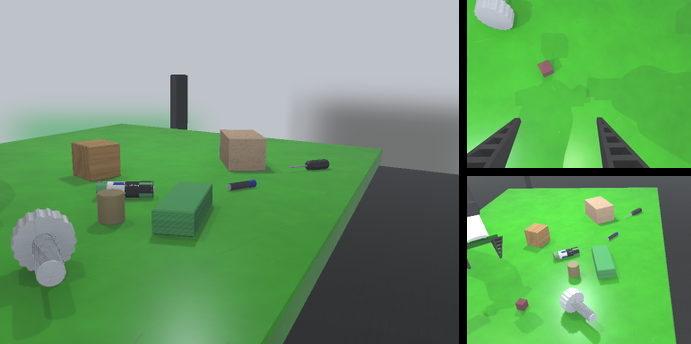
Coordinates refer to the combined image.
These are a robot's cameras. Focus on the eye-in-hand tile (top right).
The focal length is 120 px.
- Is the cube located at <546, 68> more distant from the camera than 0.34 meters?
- nope
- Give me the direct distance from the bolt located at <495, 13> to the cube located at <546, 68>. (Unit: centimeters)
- Somewhere around 10.1 centimeters.
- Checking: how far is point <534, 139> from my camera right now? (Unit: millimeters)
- Roughly 181 millimeters from the viewpoint.
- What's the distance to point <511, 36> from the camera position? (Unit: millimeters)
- About 208 millimeters.
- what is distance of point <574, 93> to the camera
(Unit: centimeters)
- Its depth is about 20.2 centimeters.
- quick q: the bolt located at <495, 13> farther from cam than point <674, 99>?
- nope
